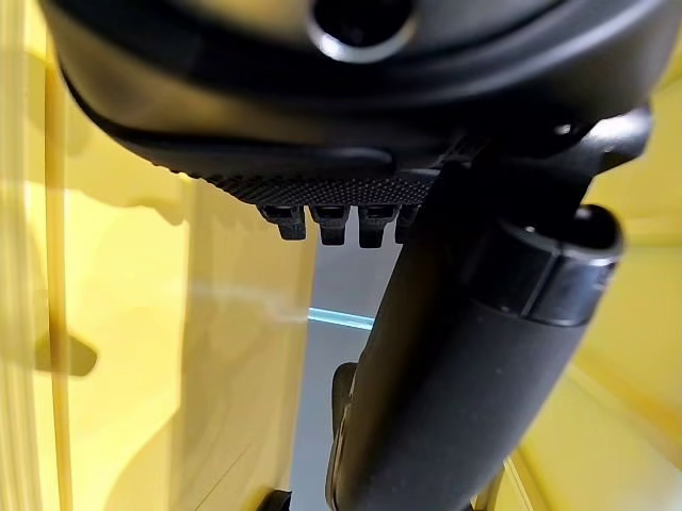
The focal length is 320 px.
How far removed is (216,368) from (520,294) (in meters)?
0.322

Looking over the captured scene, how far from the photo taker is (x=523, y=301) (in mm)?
64

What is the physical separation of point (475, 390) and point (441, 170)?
0.049 meters

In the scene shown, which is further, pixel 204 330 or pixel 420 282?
pixel 204 330

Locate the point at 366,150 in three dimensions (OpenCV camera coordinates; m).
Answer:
(0.002, -0.022, 0.061)

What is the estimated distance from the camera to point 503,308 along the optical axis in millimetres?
66

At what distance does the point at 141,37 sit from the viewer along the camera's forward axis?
0.043 meters

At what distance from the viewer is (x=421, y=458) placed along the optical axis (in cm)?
8.0

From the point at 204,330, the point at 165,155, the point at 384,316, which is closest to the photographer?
the point at 165,155

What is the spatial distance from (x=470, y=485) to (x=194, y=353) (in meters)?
0.263

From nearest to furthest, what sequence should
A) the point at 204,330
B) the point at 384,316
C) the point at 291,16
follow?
the point at 291,16
the point at 384,316
the point at 204,330

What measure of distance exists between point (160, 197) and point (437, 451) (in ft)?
0.710

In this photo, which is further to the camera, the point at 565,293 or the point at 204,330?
the point at 204,330

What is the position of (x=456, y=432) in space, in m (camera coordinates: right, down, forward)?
(0.024, 0.040, 0.078)

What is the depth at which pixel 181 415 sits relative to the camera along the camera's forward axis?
28.2cm

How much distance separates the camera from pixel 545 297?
0.063m

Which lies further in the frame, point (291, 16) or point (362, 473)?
point (362, 473)

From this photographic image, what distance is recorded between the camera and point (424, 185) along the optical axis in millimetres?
83

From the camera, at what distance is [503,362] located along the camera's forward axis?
0.069 metres

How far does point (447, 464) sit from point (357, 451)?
0.023m

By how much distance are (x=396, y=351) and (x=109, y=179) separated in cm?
18.5

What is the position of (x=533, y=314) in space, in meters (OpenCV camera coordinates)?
(0.035, 0.009, 0.064)

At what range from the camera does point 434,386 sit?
77mm
